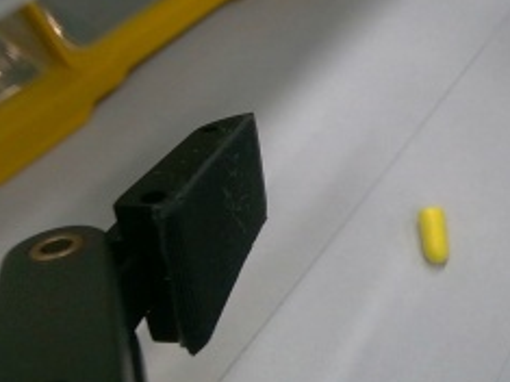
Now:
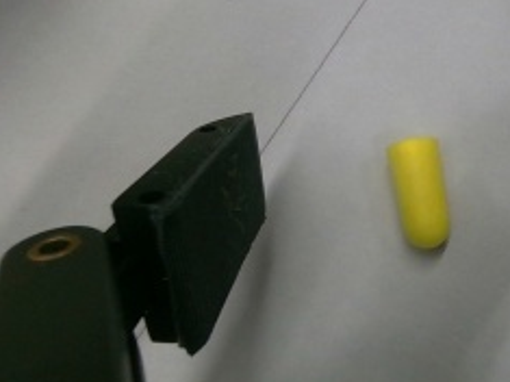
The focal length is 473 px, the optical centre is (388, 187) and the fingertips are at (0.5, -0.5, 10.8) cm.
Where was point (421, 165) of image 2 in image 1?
[436, 219]
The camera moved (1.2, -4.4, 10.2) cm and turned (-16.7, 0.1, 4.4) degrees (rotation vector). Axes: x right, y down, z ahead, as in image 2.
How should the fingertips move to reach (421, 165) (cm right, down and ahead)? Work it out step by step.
In image 1: (436, 219)
Lens distortion: small
Without the rotation = (436, 219) rotated by (16.7, -0.1, -4.4) degrees = (433, 76)
Disparity in y = 76 - 165 = -89 px
Pixels from centre = 76 - 187 = -111 px
Depth = (focal length · move down - pixels from centre · move ahead) / disparity = (473 · (-4.4) - (-111) · 10.2) / (-89) = (-2081.2 - (-1132.2)) / (-89) = -949 / (-89) = 10.7 cm
Right of the camera = (x - centre x) · depth / focal length = (421 - 388) · 10.7 / 473 = 0.7 cm
Down from the camera = (y - centre y) · depth / focal length = (165 - 187) · 10.7 / 473 = -0.5 cm
Offset = (right, down, depth) - fingertips = (0.7, -0.5, 10.7) - (0.5, -0.5, 10.8) = (0.2, 0.0, -0.1) cm
Between the fingers? yes
